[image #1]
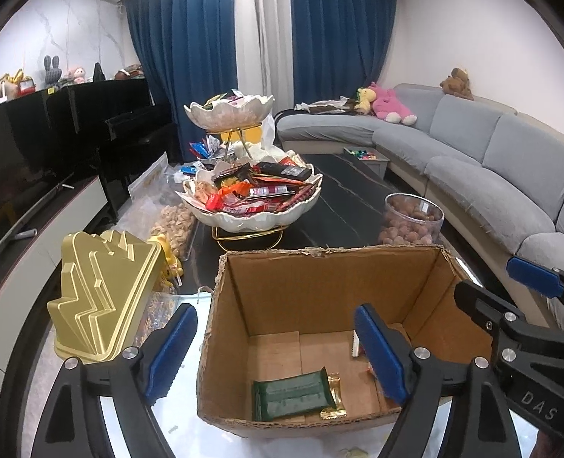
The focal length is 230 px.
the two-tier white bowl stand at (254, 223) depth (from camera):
0.361 metres
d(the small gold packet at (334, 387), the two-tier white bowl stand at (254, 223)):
0.261 metres
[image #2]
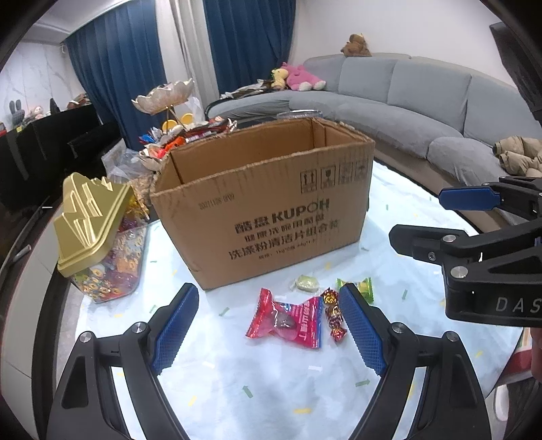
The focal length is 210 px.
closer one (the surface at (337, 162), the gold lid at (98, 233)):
The surface at (337, 162)
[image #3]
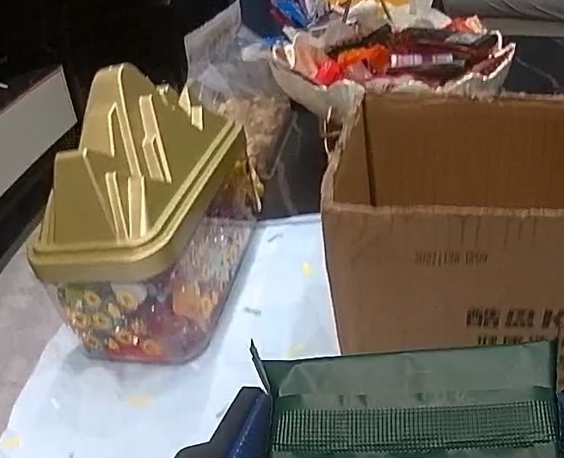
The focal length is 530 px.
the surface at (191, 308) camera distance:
0.375 metres
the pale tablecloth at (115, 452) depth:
0.320 metres
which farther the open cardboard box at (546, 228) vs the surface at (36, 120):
The surface at (36, 120)
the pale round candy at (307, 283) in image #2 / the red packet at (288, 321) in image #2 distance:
0.062 metres
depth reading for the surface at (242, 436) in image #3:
0.096 metres
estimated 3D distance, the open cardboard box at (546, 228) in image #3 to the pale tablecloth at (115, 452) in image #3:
0.294 metres
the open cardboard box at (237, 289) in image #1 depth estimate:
0.231 metres
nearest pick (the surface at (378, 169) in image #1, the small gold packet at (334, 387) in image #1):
The small gold packet at (334, 387) in image #1
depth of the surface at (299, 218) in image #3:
0.508 metres
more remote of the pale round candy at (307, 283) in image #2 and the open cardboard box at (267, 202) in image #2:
The pale round candy
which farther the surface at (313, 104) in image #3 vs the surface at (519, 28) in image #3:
The surface at (519, 28) in image #3
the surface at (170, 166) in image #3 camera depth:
0.374 metres
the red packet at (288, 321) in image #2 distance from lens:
0.191 metres
